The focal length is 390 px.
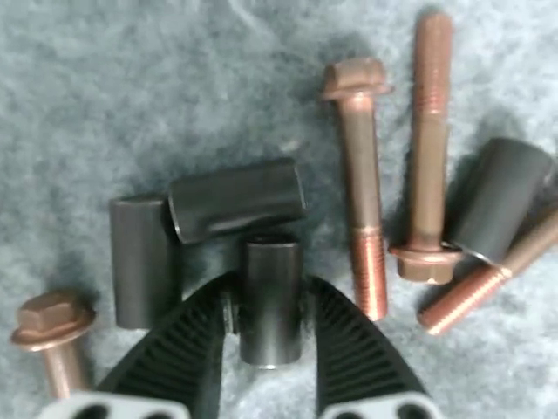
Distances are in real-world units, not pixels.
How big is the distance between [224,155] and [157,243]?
3.0cm

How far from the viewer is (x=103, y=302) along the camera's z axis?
4.45 inches

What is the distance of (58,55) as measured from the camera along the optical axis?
10.1 centimetres

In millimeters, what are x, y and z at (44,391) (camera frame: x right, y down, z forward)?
(-72, 53, 115)

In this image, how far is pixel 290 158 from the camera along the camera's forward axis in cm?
10.7

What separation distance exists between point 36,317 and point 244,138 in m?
0.071

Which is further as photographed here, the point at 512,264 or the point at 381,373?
the point at 512,264

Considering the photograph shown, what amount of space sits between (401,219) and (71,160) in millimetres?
93

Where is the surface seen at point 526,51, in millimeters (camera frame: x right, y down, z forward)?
(67, -45, 111)

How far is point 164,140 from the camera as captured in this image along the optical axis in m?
0.107

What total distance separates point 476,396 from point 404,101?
0.097 metres

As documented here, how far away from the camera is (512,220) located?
0.346 ft

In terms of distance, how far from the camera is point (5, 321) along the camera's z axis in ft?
0.366

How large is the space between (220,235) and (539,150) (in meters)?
0.087

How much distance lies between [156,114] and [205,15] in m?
0.029

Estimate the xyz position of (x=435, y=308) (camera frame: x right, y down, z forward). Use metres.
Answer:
(0.045, 0.030, 0.120)

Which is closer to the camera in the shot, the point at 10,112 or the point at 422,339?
the point at 10,112

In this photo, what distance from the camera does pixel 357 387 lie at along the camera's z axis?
8.4 cm

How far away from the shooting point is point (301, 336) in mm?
106

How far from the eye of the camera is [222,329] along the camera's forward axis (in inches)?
4.03
